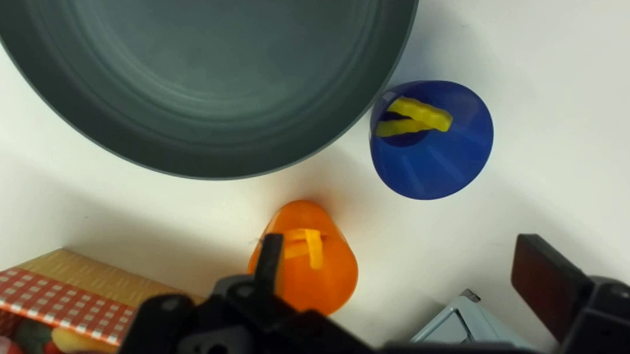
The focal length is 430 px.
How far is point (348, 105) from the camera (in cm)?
27.9
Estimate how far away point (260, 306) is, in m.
0.109
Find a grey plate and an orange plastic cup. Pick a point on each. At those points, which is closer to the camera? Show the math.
Grey plate: pixel (203, 76), depth ≈ 29.9 cm
Orange plastic cup: pixel (321, 285), depth ≈ 33.2 cm
Compare the depths: 29.9 < 33.2
Answer: grey plate
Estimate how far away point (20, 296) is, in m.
0.277
